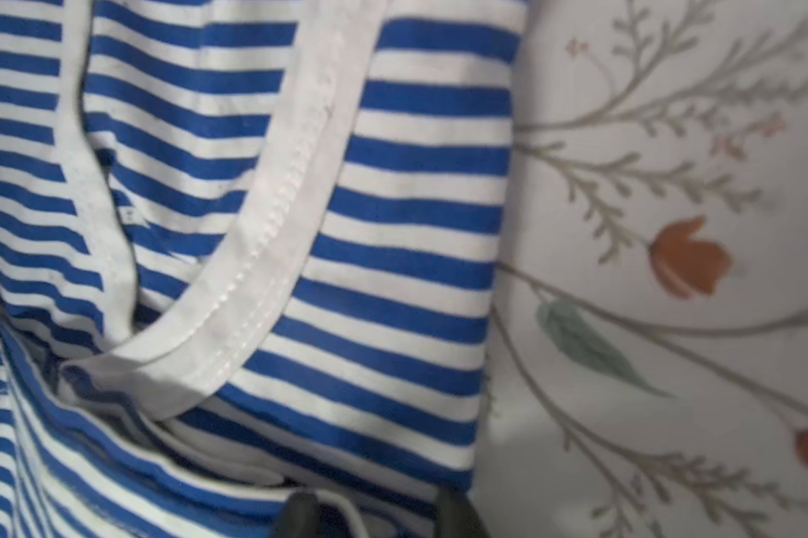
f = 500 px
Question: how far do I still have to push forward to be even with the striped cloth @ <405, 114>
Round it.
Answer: 3 centimeters.

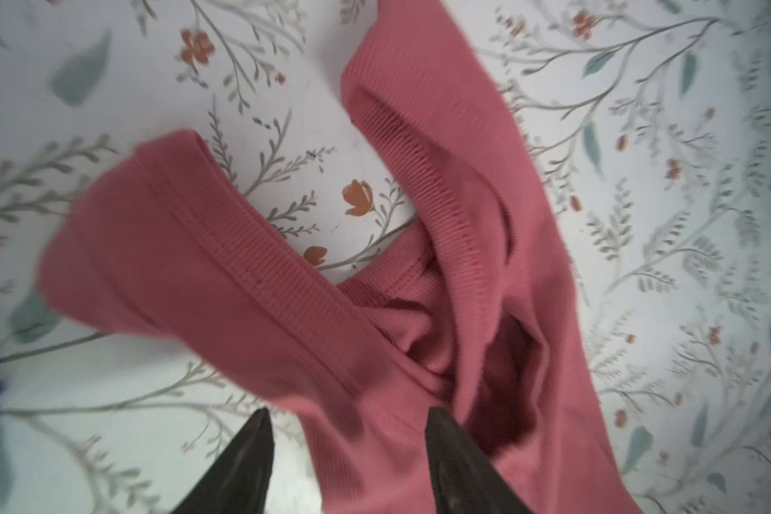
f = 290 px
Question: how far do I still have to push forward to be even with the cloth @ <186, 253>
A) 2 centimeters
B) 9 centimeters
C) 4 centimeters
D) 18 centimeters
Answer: C

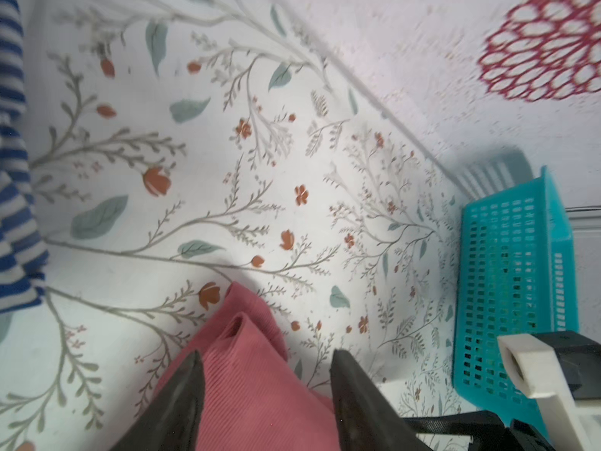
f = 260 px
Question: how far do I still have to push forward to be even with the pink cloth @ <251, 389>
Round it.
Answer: 2 centimeters.

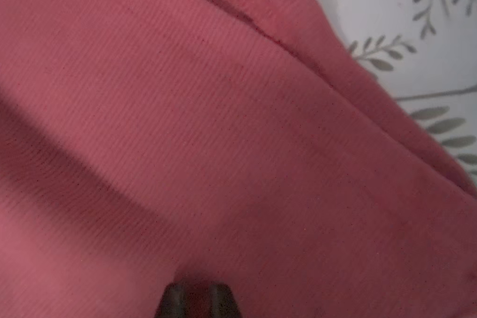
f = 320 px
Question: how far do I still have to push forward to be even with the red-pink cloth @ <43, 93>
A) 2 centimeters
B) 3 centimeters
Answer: B

